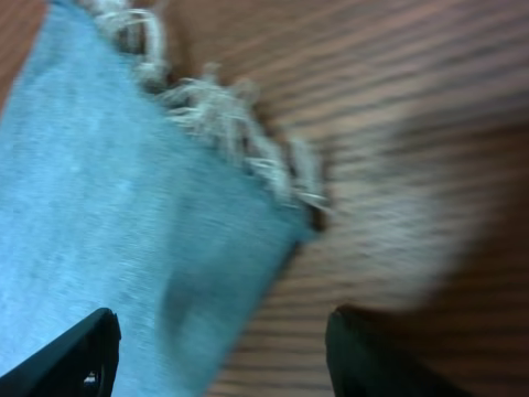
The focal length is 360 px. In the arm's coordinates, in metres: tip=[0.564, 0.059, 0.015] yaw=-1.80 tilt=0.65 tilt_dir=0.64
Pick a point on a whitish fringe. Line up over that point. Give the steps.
Whitish fringe: pixel (211, 106)
Going straight down, the gripper lands at: (253, 307)
Error right in the picture ≈ -0.016 m
Error up in the picture ≈ 0.065 m
Picture right, in the arm's axes = (cos(yaw), sin(yaw)) = (cos(-1.80), sin(-1.80)) = (-0.227, -0.974)
Picture up, in the arm's axes = (-sin(yaw), cos(yaw)) = (0.974, -0.227)
Move = error right · picture right + error up · picture up = -0.016 · (-0.227, -0.974) + 0.065 · (0.974, -0.227) = (0.067, 0.001) m
Target = tip + move = (0.564, 0.059) + (0.067, 0.001) = (0.631, 0.060) m
Distance to move = √(0.067² + 0.001²) = 0.067 m
Lined up before moving (within 0.02 m)? 0.067 ≥ 0.02, so no
